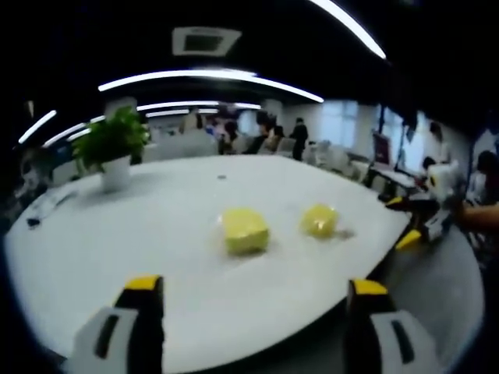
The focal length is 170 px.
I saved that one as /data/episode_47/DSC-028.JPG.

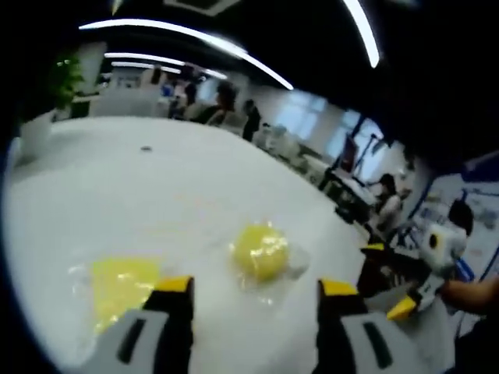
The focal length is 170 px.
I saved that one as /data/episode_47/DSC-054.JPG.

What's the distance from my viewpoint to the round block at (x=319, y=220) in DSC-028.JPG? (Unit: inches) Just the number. 12.5
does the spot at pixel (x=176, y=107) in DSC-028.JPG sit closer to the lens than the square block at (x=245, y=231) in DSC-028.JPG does Nope
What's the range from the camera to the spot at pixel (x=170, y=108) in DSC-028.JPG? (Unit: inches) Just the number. 175.6
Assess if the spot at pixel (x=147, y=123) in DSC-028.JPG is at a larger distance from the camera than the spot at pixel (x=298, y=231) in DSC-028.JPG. Yep
